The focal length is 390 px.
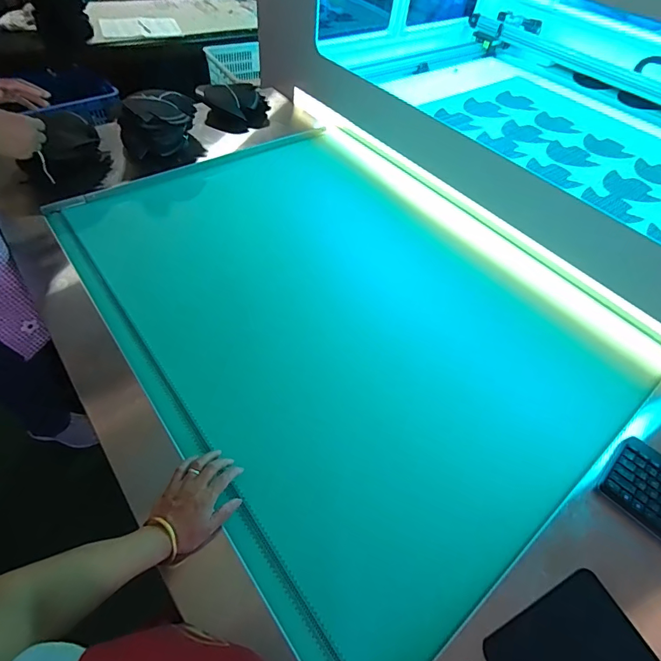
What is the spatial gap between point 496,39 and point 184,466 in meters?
2.565

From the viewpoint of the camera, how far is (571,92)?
6.376 feet

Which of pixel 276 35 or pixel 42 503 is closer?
pixel 42 503

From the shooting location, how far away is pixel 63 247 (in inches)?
37.83

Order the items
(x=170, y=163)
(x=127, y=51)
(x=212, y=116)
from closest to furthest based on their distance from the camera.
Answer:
(x=170, y=163) < (x=212, y=116) < (x=127, y=51)

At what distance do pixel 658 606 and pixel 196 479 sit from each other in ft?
2.422

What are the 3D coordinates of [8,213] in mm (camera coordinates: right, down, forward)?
(-924, -334, 1127)

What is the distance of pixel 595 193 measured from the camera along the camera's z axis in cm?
133.9

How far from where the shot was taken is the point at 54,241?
973 mm

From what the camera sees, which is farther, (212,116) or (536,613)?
(212,116)

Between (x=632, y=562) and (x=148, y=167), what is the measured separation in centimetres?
145.5

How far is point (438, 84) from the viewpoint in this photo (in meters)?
1.844

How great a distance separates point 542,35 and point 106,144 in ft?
7.357

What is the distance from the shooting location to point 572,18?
1.996 m

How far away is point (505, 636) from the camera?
53.3 cm

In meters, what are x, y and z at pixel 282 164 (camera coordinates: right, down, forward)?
(-0.154, -0.535, 1.269)

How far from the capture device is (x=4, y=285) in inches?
36.38

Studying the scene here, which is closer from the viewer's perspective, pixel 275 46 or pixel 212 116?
pixel 212 116

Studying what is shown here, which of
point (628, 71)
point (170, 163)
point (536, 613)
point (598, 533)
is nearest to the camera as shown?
point (536, 613)

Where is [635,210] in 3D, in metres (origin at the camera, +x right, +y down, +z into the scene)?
(1.008, -0.397, 1.297)

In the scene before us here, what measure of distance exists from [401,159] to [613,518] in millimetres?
1155

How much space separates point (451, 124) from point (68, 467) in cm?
185.9

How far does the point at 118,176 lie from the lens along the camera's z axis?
1.138 meters
